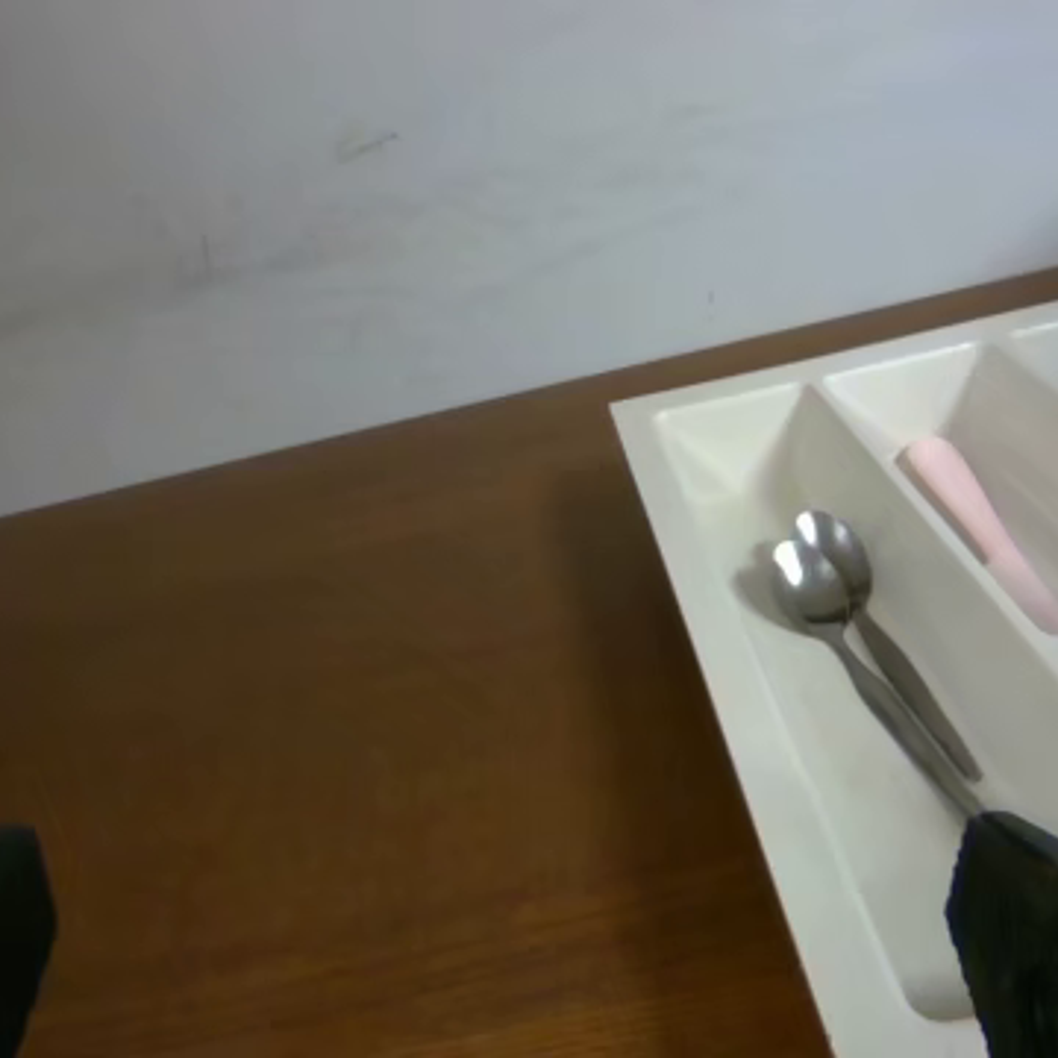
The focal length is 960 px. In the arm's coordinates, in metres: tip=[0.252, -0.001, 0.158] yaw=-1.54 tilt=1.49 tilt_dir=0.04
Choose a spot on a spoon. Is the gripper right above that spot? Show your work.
Spoon: at (821, 530)
Where the gripper would land: below the image
Offset right in the image ≈ 0.096 m
Offset up in the image ≈ 0.260 m
Image right, in the arm's axes = (cos(yaw), sin(yaw)) = (cos(-1.54), sin(-1.54)) = (0.031, -1.000)
Image up, in the arm's axes = (-sin(yaw), cos(yaw)) = (1.000, 0.031)
Move = offset right · image right + offset up · image up = 0.096 · (0.031, -1.000) + 0.260 · (1.000, 0.031) = (0.263, -0.088) m
New position = tip + move = (0.252, -0.001) + (0.263, -0.088) = (0.515, -0.089) m
Distance to move = √(0.263² + (-0.088)²) = 0.277 m
Lined up (within 0.02 m)? 0.277 ≥ 0.02, so no
